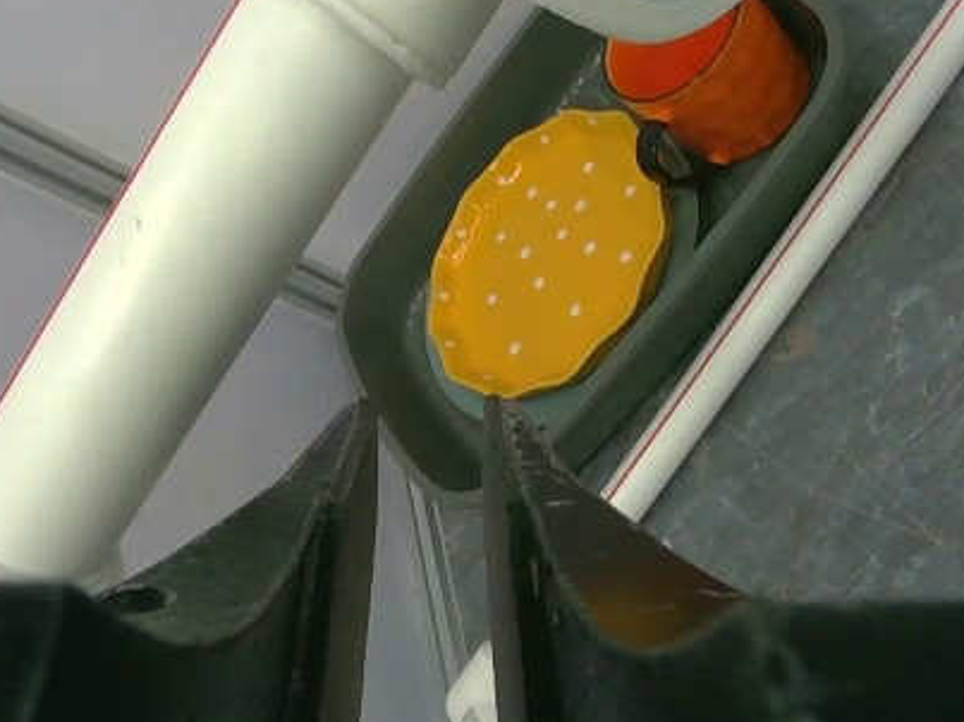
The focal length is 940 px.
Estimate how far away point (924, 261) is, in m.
0.449
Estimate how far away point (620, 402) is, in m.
0.509
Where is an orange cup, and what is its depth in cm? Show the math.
Position in the image: (725, 87)
Edges: (640, 112), (803, 57)
Size in pixels = sqrt((803 - 640)^2 + (112 - 57)^2) = 172 px
Physical size ≈ 9.6 cm
Depth = focal length * physical size / size in pixels = 940 * 9.6 / 172 = 52.5 cm
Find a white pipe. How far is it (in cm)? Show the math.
Position in the image: (290, 99)
Edges: (88, 251), (238, 345)
Size in pixels = sqrt((238 - 88)^2 + (345 - 251)^2) = 177 px
Physical size ≈ 2.4 cm
Depth = focal length * physical size / size in pixels = 940 * 2.4 / 177 = 12.7 cm
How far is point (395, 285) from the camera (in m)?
0.689
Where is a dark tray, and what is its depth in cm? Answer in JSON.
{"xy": [551, 68], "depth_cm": 65.2}
